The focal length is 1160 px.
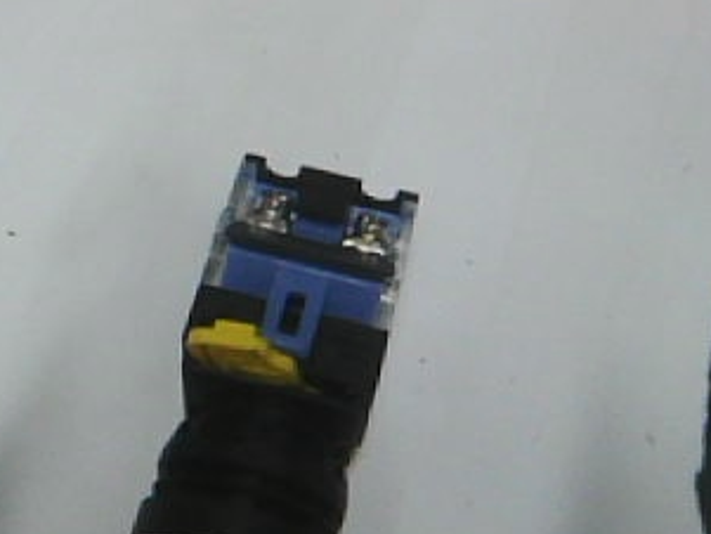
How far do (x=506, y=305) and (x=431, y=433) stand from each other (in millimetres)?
29

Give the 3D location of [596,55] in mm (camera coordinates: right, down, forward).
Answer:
(51, -45, 246)

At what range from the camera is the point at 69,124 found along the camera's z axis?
22.5 centimetres

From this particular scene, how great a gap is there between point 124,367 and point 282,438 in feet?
0.164

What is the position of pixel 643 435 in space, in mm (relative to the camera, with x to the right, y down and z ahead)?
(49, 28, 209)

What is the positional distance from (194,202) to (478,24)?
0.243ft

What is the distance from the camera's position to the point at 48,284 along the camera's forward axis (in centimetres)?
21.0

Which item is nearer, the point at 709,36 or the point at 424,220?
the point at 424,220

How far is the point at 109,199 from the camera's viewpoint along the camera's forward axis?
0.219 m

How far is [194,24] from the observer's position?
23.9 centimetres

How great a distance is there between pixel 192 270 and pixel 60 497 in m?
0.046

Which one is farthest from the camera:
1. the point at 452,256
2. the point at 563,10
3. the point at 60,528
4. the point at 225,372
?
the point at 563,10

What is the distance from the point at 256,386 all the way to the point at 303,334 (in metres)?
0.010

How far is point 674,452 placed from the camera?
0.682 ft

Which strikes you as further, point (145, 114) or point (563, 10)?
point (563, 10)

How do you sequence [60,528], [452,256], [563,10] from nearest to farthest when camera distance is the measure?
1. [60,528]
2. [452,256]
3. [563,10]

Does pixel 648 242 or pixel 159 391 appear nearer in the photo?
pixel 159 391

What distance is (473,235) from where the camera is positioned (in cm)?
22.3

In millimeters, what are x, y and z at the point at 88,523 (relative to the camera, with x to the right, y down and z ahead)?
(-43, 41, 192)

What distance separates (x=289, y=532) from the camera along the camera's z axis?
0.161m

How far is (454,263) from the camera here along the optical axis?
220 mm

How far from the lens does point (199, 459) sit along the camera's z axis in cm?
16.4

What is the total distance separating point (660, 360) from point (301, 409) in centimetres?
7.8
